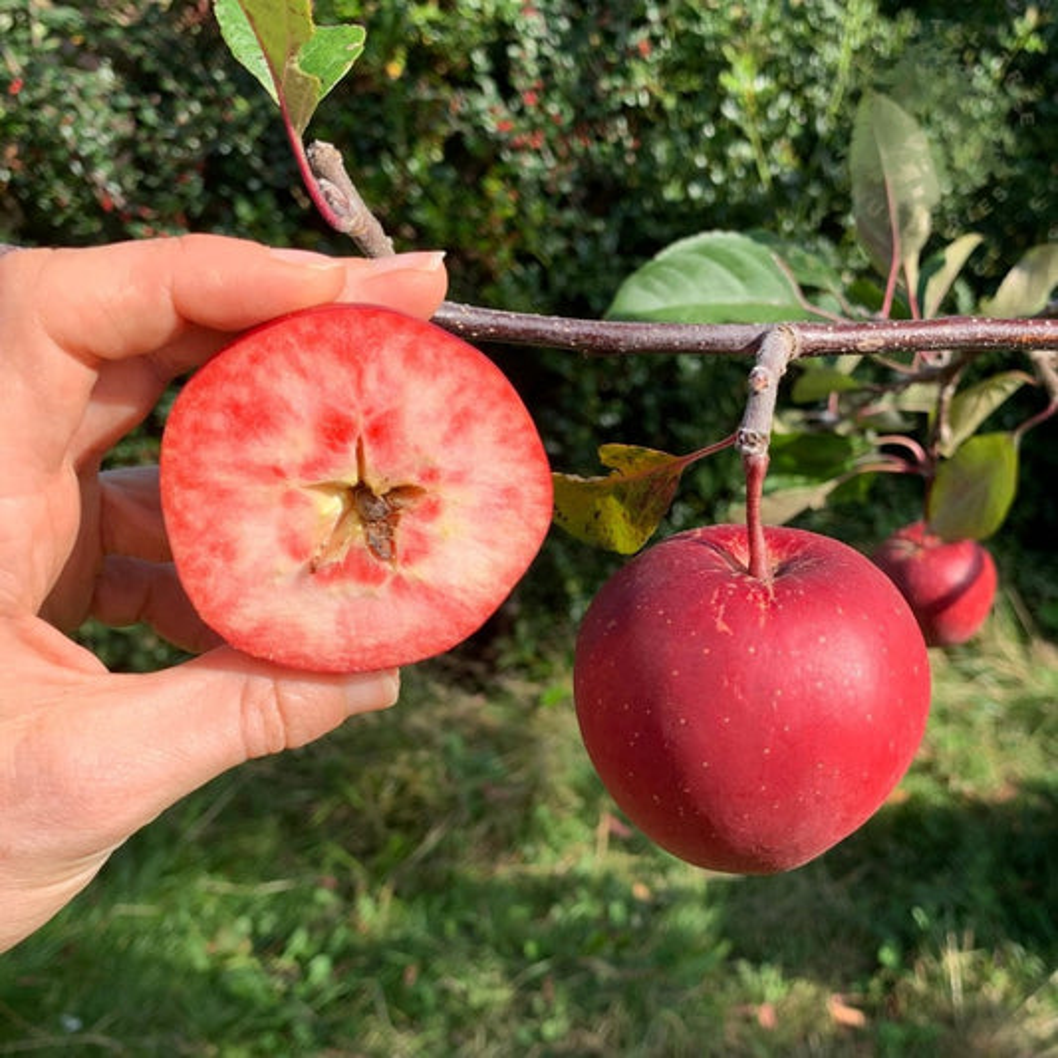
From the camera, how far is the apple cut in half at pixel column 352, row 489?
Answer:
~31.5 centimeters
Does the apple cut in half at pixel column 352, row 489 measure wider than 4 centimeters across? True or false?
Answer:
True
